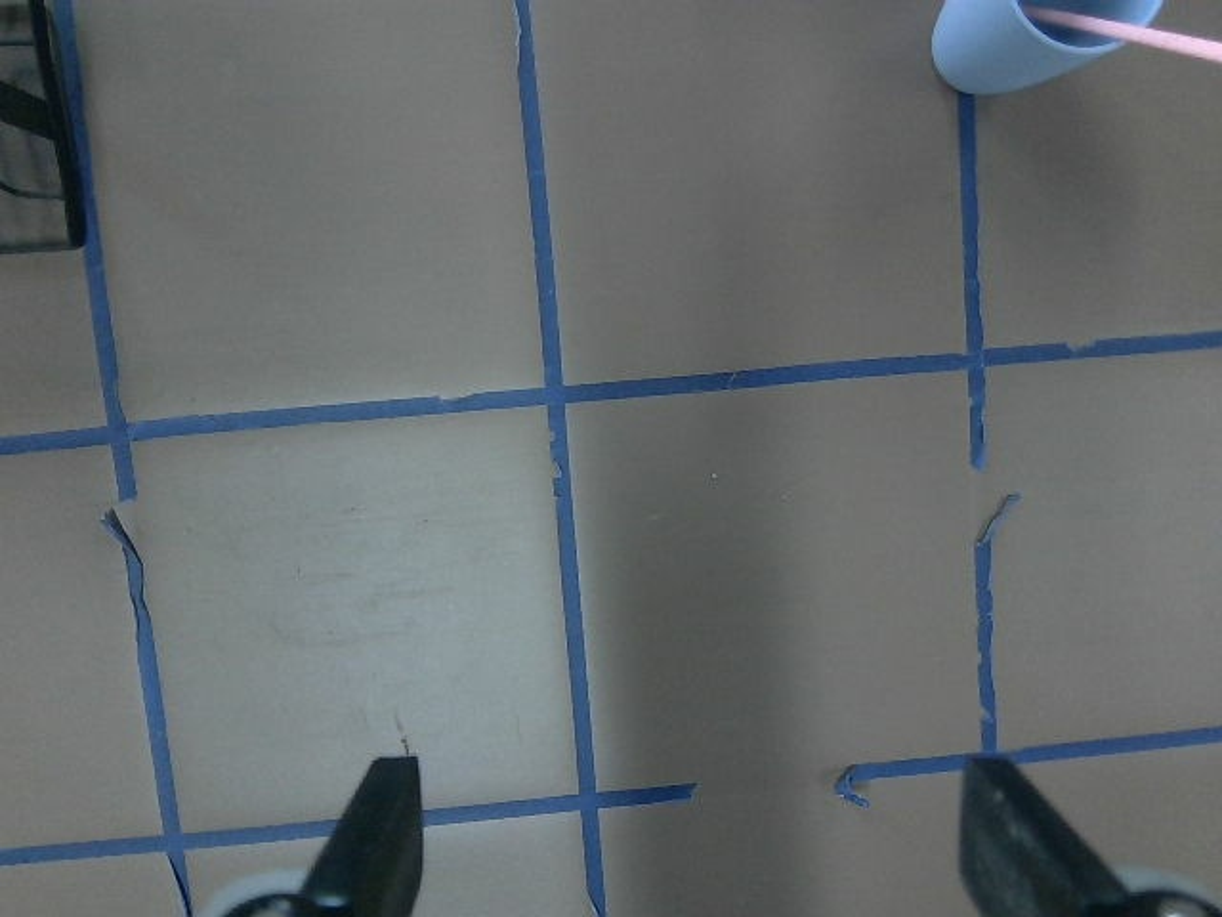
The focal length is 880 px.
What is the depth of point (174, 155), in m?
0.474
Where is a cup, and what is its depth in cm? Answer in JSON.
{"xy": [1012, 48], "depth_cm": 40.9}
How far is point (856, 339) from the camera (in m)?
0.502
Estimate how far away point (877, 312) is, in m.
0.501
